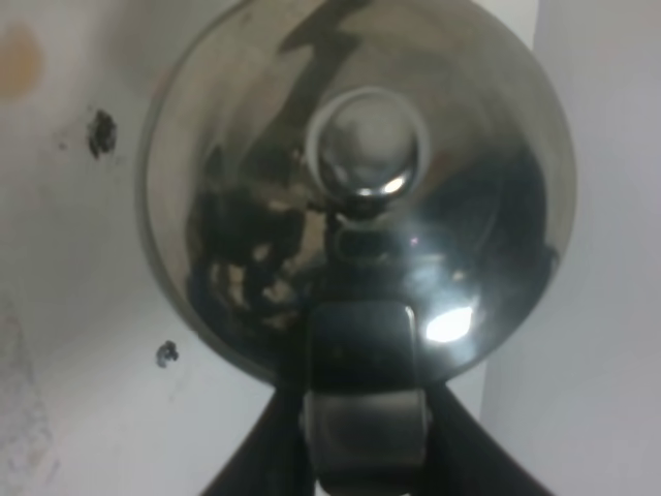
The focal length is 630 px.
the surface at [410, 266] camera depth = 11.0 cm.
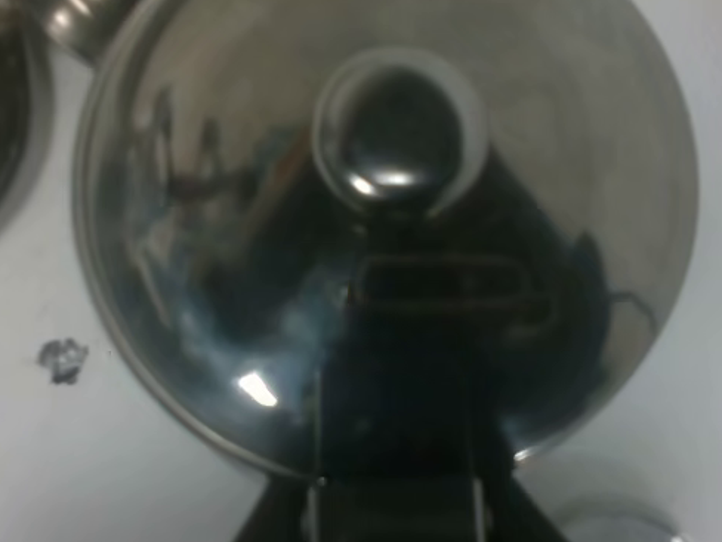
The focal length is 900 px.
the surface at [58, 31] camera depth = 20.5 cm.
